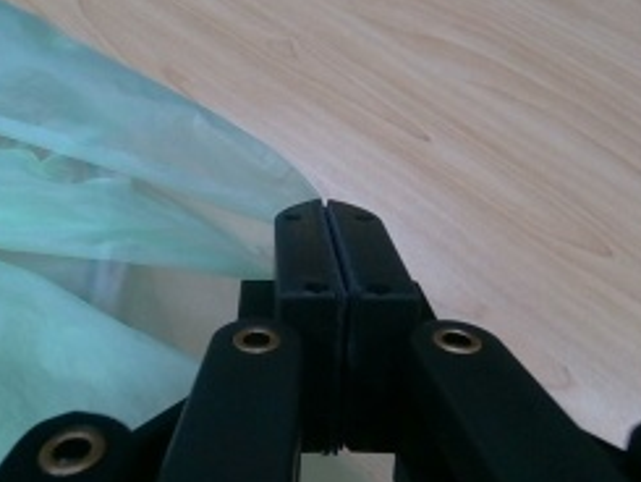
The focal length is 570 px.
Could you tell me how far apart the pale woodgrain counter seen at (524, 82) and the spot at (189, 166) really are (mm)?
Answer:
roughly 185 mm
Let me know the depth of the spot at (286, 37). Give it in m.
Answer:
roughly 0.331 m
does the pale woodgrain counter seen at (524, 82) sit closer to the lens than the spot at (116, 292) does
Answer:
no
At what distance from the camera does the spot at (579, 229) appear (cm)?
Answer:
roughly 27.4 cm
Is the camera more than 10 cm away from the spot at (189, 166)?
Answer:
yes
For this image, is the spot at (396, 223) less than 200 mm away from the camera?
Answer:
no
